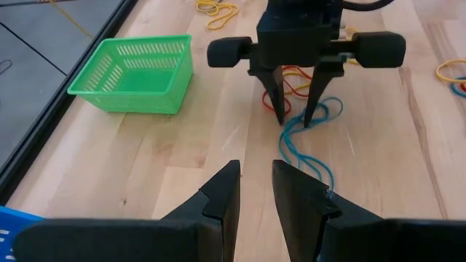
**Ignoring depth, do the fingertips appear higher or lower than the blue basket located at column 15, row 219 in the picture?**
In the picture, the fingertips appear higher than the blue basket located at column 15, row 219.

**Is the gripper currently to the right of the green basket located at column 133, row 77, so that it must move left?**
Yes.

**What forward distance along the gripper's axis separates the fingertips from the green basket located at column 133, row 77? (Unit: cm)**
29.9 cm along the approach axis.

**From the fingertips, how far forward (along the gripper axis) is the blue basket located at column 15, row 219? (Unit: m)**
About 0.090 m.

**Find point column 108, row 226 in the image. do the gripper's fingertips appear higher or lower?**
The gripper's fingertips are higher in the image.

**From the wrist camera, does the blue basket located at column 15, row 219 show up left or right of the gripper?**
Left!

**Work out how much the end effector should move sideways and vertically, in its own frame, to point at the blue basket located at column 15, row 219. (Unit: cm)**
You'd move 22.6 cm to the left and 10.3 cm down.

